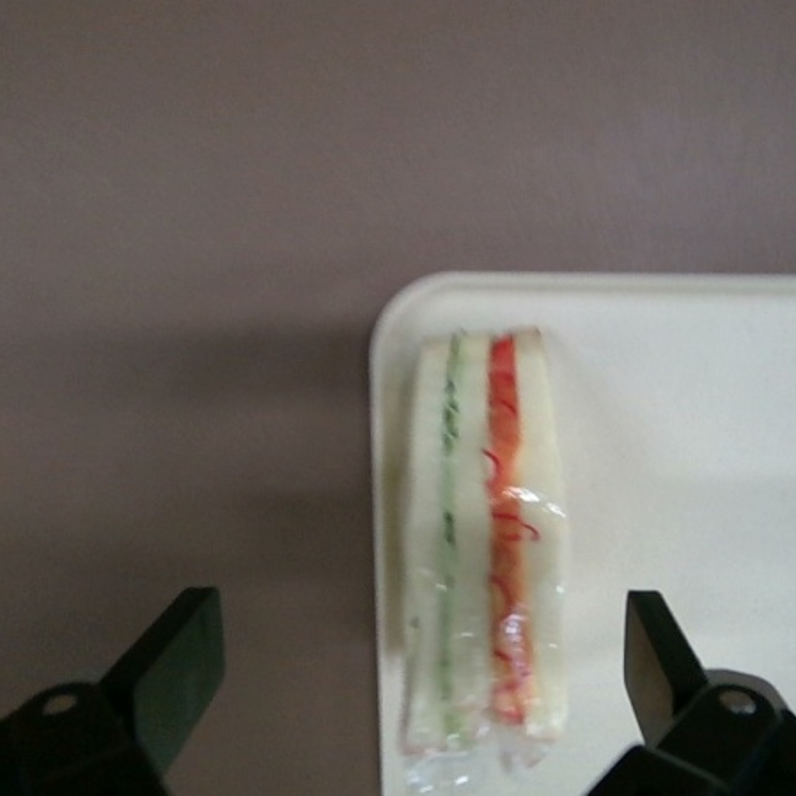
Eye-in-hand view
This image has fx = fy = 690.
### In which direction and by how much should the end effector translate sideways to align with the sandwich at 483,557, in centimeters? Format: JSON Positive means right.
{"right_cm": 1.3}

